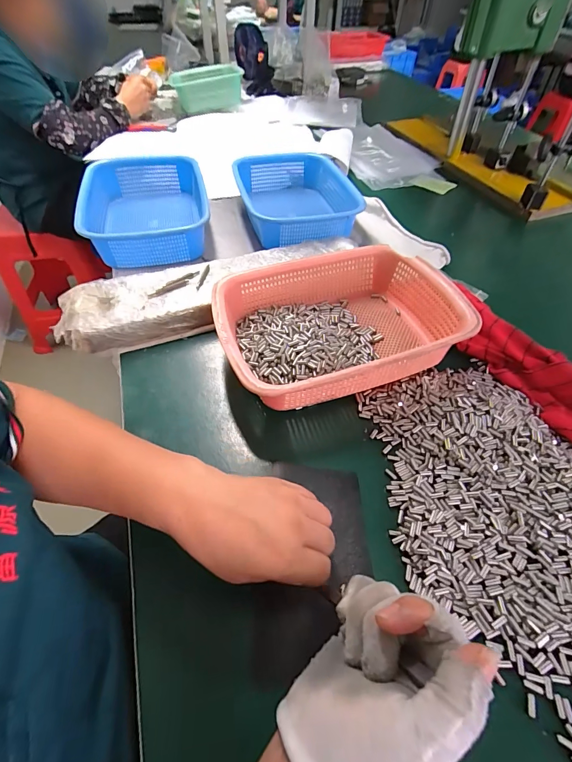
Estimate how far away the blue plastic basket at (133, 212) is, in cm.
65.8
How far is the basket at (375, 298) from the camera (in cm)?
46.4
